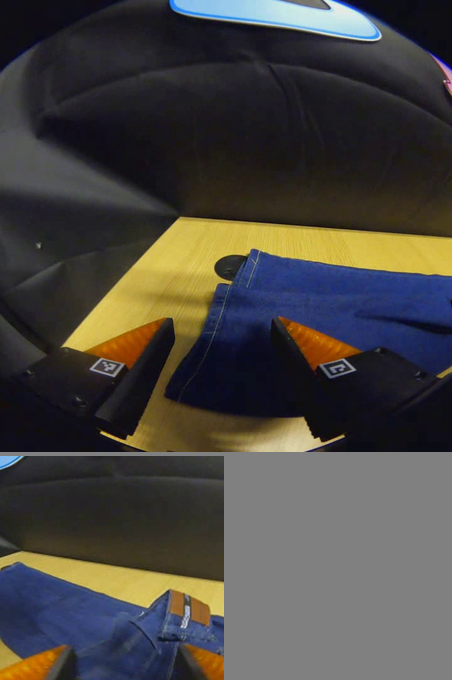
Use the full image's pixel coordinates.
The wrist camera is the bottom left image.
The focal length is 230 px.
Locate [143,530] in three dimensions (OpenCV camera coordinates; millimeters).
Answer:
(61, -81, 426)

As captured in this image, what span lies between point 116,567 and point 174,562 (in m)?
0.143

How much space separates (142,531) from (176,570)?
0.114m

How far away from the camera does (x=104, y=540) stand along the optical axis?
0.490 metres

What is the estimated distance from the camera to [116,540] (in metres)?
0.474

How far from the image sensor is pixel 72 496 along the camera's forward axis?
45.7 cm

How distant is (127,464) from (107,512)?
4.73 inches

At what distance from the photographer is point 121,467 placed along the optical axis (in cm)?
36.0

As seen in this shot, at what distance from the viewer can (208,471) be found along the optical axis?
293 millimetres

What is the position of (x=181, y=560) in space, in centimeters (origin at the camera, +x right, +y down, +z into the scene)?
(13.6, -1.6, 42.4)

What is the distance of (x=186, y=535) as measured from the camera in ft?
1.259

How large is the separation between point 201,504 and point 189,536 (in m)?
0.073

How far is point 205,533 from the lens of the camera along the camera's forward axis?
36.3cm

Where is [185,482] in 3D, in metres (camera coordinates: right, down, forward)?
(0.116, -0.157, 0.323)

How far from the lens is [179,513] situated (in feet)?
1.194

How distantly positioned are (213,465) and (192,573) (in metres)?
0.240

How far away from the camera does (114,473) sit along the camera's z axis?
0.375 m
